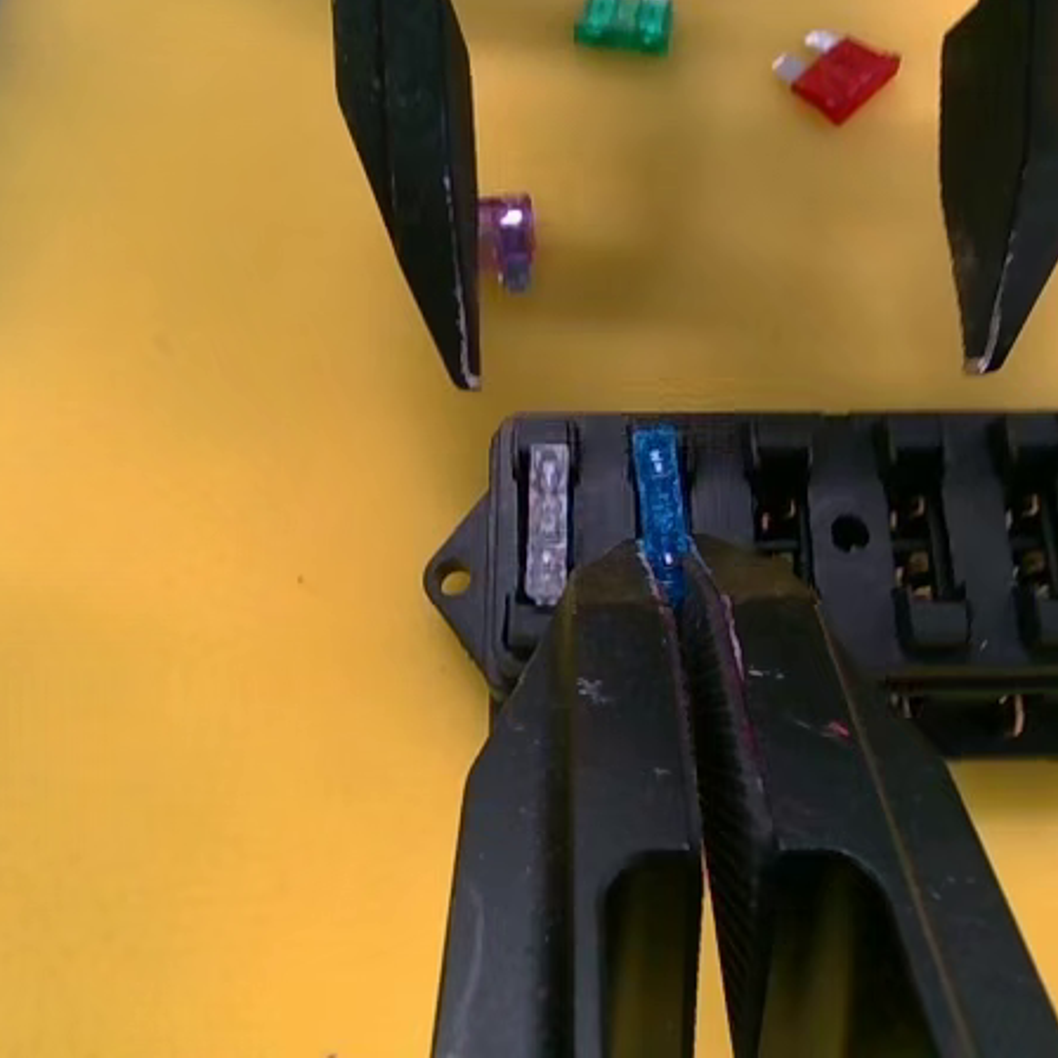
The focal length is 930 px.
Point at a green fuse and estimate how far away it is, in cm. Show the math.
Position in the image: (629, 15)
Opposite edges: (585, 8), (671, 25)
Apparent size = sqrt((671 - 585)^2 + (25 - 8)^2) = 88 px
Physical size: about 1.7 cm
Depth = focal length * physical size / apparent size = 930 * 1.7 / 88 = 18.0 cm
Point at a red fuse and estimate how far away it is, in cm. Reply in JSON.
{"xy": [841, 79], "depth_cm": 17.1}
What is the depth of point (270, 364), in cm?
15.1
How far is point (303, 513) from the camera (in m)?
0.142
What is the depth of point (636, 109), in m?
0.172
